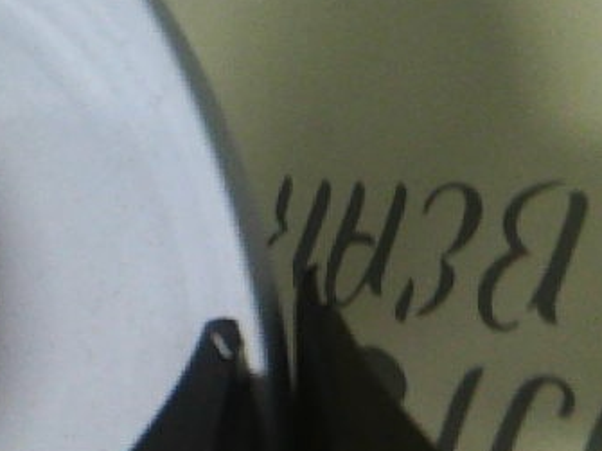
does the surface at (263, 272) exceed 50 mm in distance from the camera yes
Which one is closer up, the surface at (277, 29) or the surface at (277, 408)? the surface at (277, 408)
In this picture, how far from the camera is the surface at (67, 24)? about 139 mm
depth check: the surface at (320, 24) vs the surface at (480, 284), which is farther the surface at (320, 24)
What is the depth value of the surface at (26, 419)? about 150 mm
Next, the distance between the surface at (277, 29) and the surface at (277, 408). about 148 mm
